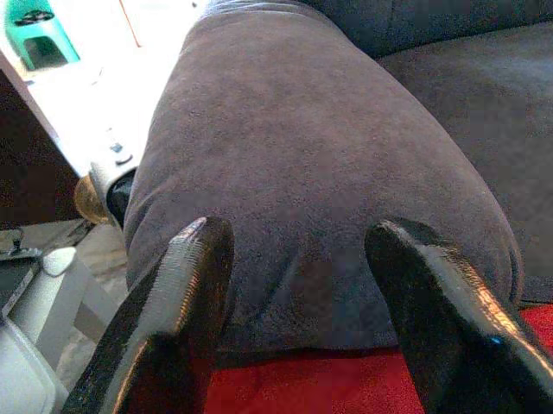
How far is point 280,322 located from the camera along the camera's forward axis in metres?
0.183

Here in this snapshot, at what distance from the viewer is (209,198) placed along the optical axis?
7.25 inches

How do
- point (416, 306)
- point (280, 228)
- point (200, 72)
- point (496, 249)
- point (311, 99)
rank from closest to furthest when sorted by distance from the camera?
point (416, 306)
point (280, 228)
point (496, 249)
point (311, 99)
point (200, 72)

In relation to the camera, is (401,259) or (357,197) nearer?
(401,259)

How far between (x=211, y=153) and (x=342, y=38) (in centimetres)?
29.8

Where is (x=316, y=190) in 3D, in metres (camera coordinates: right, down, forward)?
(0.019, -0.008, 0.180)

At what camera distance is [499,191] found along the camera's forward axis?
33.0 centimetres

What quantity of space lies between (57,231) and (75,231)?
62mm

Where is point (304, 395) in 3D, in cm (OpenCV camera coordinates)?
(1.4, 10.5, 19.0)

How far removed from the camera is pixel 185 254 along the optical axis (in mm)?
74

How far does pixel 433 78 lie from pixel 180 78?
0.370 meters

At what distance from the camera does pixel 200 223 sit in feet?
0.318

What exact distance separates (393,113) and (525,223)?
0.171 metres

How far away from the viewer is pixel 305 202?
17.6cm

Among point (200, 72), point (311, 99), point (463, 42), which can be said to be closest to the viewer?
point (311, 99)

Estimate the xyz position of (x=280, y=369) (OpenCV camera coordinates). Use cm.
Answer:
(0.0, 9.6, 20.3)

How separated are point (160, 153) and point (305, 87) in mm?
110

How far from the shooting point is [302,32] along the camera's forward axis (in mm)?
365

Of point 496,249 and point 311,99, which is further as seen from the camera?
point 311,99

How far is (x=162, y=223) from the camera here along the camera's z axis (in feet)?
0.620

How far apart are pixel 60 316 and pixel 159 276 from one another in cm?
46.7

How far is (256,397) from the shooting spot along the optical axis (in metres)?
0.193
